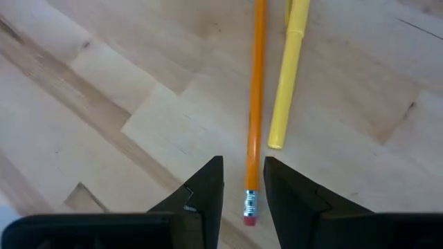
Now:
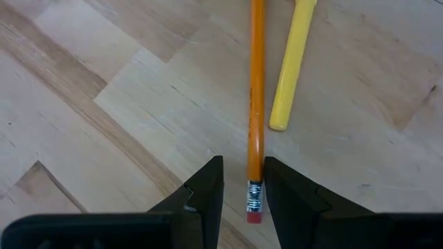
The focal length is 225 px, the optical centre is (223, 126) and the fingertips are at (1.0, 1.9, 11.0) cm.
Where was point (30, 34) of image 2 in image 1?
[67, 77]
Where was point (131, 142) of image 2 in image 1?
[153, 164]
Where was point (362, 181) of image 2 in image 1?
[351, 190]
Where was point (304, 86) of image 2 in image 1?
[297, 110]
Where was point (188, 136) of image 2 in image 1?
[200, 156]
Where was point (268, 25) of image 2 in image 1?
[264, 57]
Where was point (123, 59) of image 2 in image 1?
[143, 93]
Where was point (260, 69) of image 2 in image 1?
[258, 95]
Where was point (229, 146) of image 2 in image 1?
[233, 163]
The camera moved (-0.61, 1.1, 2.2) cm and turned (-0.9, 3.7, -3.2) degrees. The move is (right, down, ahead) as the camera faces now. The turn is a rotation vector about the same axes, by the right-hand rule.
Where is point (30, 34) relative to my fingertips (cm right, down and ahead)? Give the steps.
Same point in image 1: (67, 77)
Lens distortion: small
Without the rotation = (67, 77) rotated by (0.9, -3.7, 3.2) degrees = (47, 61)
Shift in y = 61 − 34 = 27 px
Pixels from centre = 61 − 126 = -65 px
Depth = (focal length × move down − pixels from centre × move ahead) / shift = (225 × 1.1 − (-65) × 2.2) / 27 = (247.5 − (-143)) / 27 = 390.5 / 27 = 14.5 cm
Right of the camera ≈ -12.6 cm
Down from the camera ≈ -6.0 cm
Offset = (right, down, depth) − fingertips = (-12.6, -6.0, 14.5) − (1.0, 1.9, 11.0) = (-13.6, -7.9, 3.5) cm
Would closing now pinch that exact spot? no
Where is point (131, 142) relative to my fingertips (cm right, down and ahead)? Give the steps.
Same point in image 1: (153, 164)
Lens distortion: small
Without the rotation = (153, 164) rotated by (0.9, -3.7, 3.2) degrees = (135, 157)
Shift in y = 157 − 142 = 15 px
Pixels from centre = 157 − 126 = 31 px
Depth = (focal length × move down − pixels from centre × move ahead) / shift = (225 × 1.1 − 31 × 2.2) / 15 = (247.5 − 68.2) / 15 = 179.3 / 15 = 12.0 cm
Right of the camera = (x − centre x) × depth / focal length = (131 − 223) × 12.0 / 225 = -4.9 cm
Down from the camera = (y − centre y) × depth / focal length = (142 − 126) × 12.0 / 225 = 0.9 cm
Offset = (right, down, depth) − fingertips = (-4.9, 0.9, 12.0) − (1.0, 1.9, 11.0) = (-5.9, -1.0, 1.0) cm
Would closing now pinch that exact spot? no
